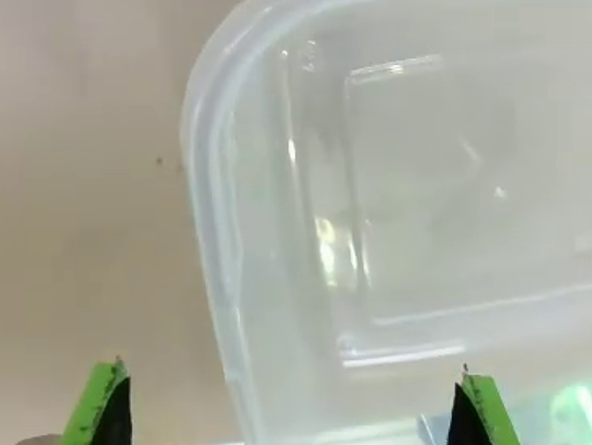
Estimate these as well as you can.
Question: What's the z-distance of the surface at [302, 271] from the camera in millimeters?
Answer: 243 millimetres

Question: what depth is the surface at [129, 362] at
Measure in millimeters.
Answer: 257 millimetres

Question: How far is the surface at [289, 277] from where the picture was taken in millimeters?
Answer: 244 millimetres

